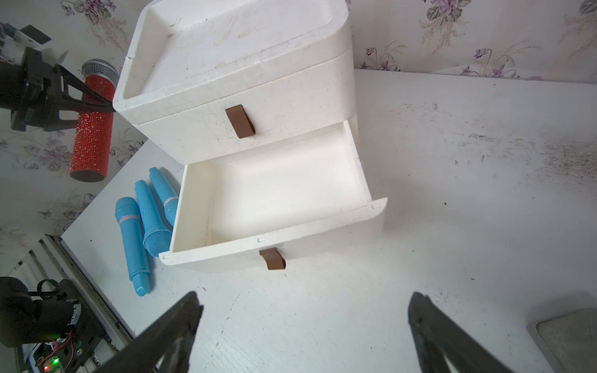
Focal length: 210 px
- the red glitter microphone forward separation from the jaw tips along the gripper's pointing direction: 9.7 inches
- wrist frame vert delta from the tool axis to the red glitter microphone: 1.0 inches up
